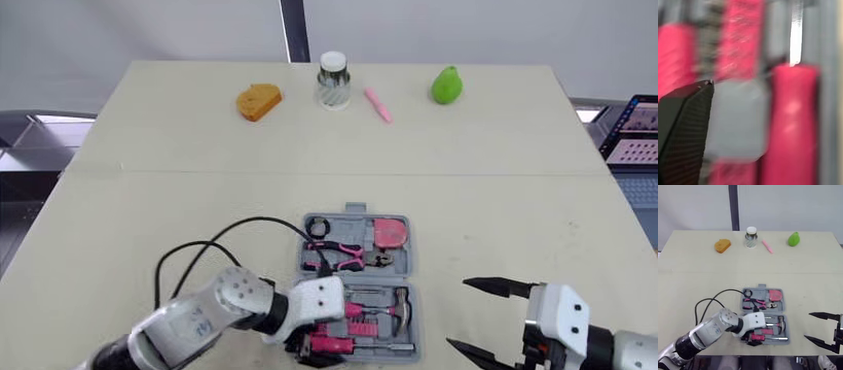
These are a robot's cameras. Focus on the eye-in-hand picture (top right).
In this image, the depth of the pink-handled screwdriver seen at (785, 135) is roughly 11.8 cm.
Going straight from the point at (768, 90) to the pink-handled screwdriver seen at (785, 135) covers 2.1 cm.
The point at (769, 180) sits 11.7 cm from the camera.
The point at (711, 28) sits 12.8 cm from the camera.
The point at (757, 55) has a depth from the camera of 12.5 cm.
